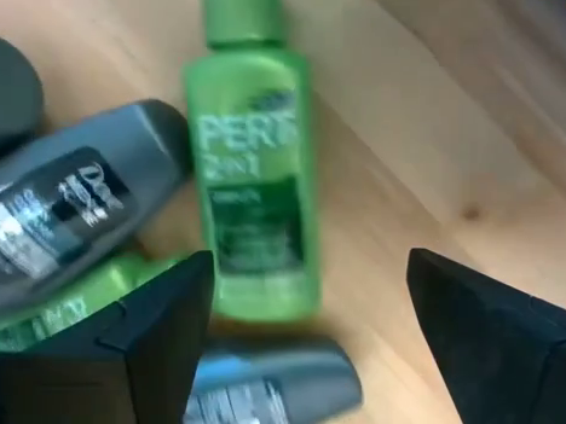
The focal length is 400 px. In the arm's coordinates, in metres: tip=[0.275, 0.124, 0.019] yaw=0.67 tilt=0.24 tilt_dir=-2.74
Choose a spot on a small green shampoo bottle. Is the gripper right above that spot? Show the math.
Small green shampoo bottle: at (249, 181)
Going straight down, the gripper lands at: (332, 238)
Offset right in the picture ~ -0.021 m
Offset up in the picture ~ 0.025 m
Picture right, in the arm's axes = (cos(yaw), sin(yaw)) = (cos(0.67), sin(0.67)) = (0.784, 0.621)
Picture up, in the arm's axes = (-sin(yaw), cos(yaw)) = (-0.621, 0.784)
Move = offset right * picture right + offset up * picture up = -0.021 * (0.784, 0.621) + 0.025 * (-0.621, 0.784) = (-0.032, 0.007) m
Target = tip + move = (0.275, 0.124) + (-0.032, 0.007) = (0.243, 0.131) m
Length of the move = sqrt((-0.032)**2 + 0.007**2) = 0.033 m
Lined up (within 0.02 m)? 0.033 >= 0.02, so no
